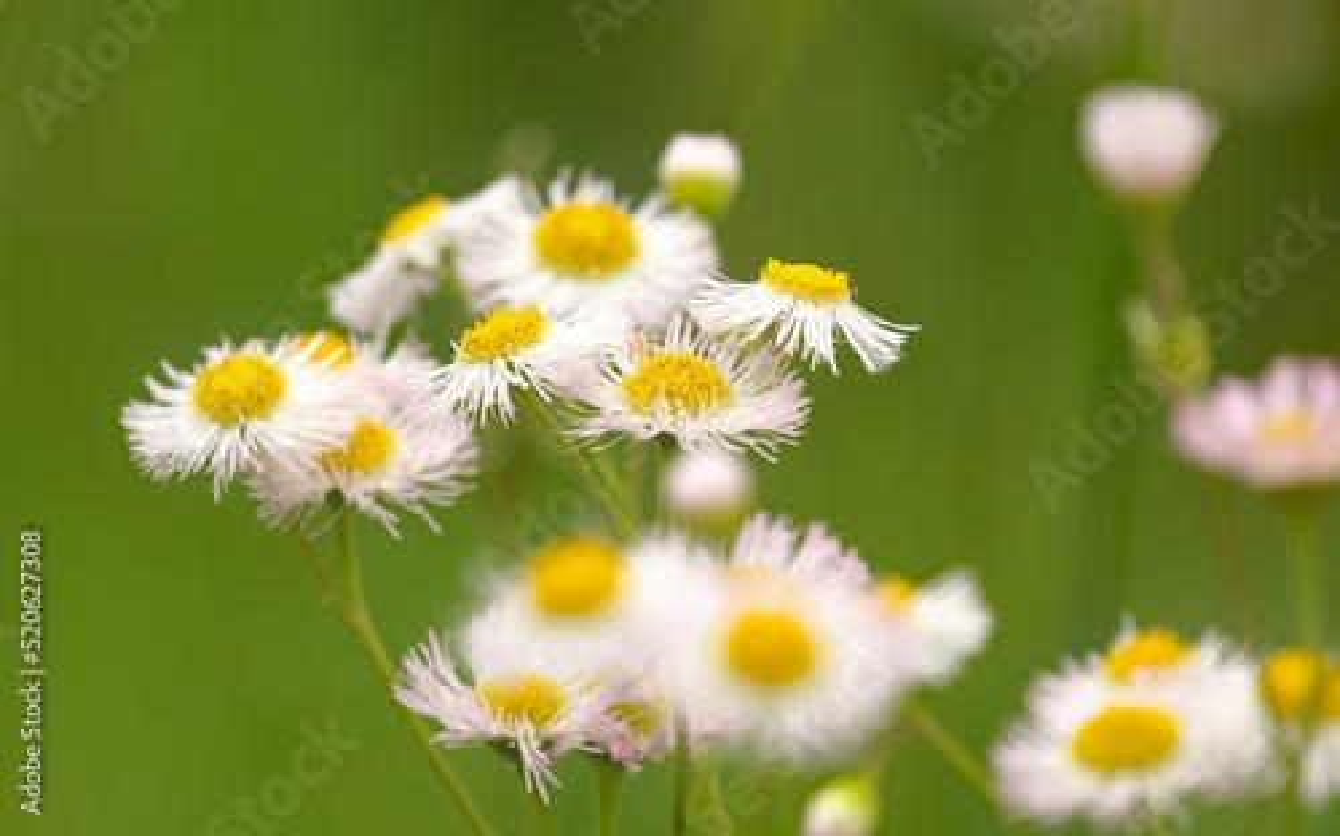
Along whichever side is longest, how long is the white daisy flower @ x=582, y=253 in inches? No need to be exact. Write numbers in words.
One inch.
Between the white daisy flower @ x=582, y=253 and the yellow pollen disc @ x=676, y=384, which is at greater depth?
The white daisy flower.
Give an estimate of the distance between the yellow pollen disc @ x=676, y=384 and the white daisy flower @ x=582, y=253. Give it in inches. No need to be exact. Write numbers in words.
Two inches.
